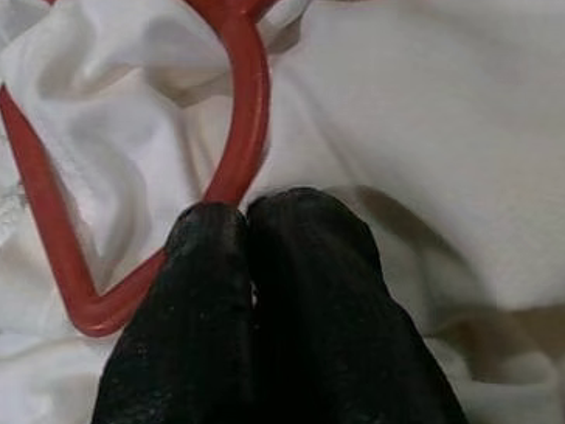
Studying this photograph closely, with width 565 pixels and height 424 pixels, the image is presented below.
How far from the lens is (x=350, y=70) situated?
104mm

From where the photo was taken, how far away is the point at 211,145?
0.117 metres

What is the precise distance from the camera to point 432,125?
0.090 metres

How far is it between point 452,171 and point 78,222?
3.07 inches

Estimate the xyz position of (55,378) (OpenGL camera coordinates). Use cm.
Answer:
(-4.7, -3.4, -12.9)

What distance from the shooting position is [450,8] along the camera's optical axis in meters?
0.101

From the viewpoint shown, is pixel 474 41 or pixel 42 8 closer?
pixel 474 41

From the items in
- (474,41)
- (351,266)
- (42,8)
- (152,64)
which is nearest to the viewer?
(351,266)

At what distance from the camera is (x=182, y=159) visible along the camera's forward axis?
0.116 meters

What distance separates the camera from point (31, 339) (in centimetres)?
13.8

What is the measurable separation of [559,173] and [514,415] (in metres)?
0.029

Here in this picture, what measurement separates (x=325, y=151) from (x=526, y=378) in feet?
0.136

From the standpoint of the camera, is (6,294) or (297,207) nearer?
(297,207)

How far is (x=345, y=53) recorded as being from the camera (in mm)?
106

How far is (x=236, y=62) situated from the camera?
11.4 cm

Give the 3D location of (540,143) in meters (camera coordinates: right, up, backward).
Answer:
(0.031, 0.009, -0.081)

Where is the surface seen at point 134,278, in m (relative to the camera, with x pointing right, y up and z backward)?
(-0.027, -0.012, -0.115)

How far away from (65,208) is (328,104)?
6.2 cm

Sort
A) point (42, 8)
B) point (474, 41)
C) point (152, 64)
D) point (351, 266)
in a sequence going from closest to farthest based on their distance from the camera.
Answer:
point (351, 266)
point (474, 41)
point (152, 64)
point (42, 8)

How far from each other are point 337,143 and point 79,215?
5.9 cm

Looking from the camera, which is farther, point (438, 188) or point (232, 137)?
point (232, 137)

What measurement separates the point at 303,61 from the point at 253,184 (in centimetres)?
2.3

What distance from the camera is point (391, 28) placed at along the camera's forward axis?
0.338 ft
